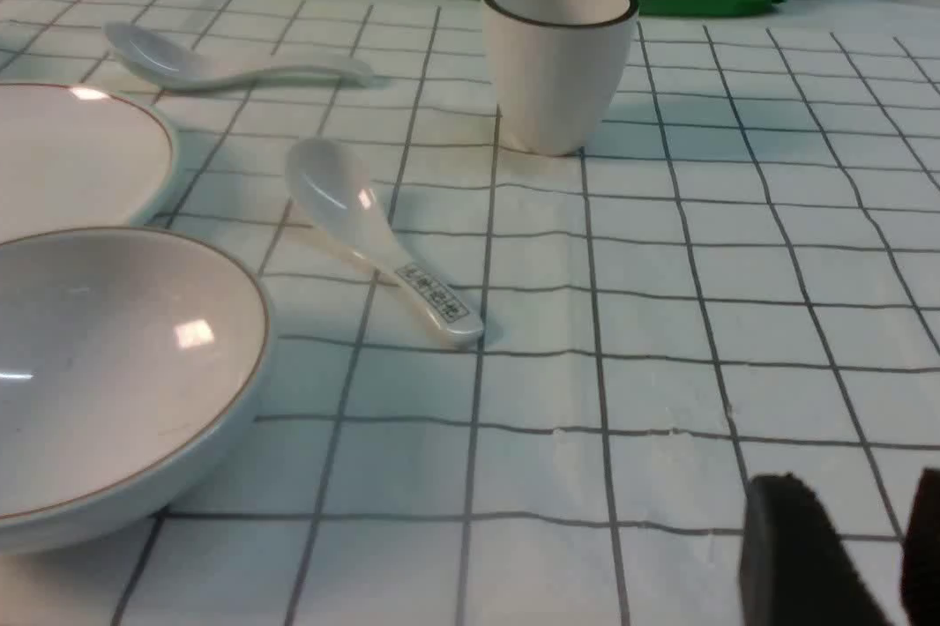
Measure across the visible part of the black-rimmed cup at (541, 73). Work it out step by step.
True span ≈ 6.6 cm
Edges: (490, 73), (622, 73)
Span in pixels = 622 - 490 = 132 px
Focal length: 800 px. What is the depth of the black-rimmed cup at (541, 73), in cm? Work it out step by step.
Distance = focal length × true span / span in pixels = 800 × 6.6 / 132 = 40.0 cm
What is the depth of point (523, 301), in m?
0.334
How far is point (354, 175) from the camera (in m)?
0.366
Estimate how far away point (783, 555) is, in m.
0.086
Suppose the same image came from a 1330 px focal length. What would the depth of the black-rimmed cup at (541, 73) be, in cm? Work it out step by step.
Distance = focal length × true span / span in pixels = 1330 × 6.6 / 132 = 66.5 cm
